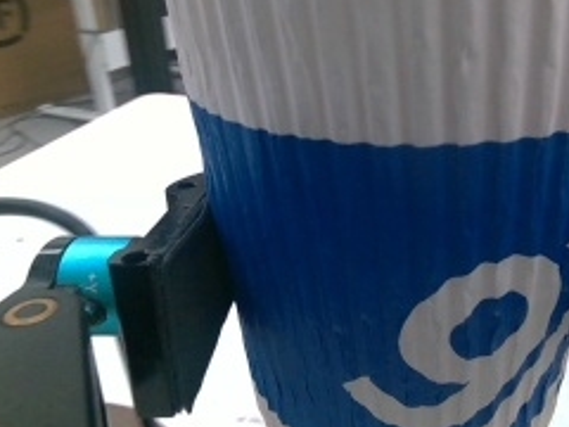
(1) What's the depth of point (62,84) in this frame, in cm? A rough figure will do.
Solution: 264 cm
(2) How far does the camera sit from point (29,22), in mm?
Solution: 2451 mm
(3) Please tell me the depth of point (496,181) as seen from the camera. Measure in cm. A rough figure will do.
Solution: 6 cm
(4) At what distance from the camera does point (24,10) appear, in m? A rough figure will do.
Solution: 2.42 m
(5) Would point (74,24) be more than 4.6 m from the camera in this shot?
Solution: No
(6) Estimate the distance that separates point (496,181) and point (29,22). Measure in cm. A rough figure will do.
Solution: 280 cm
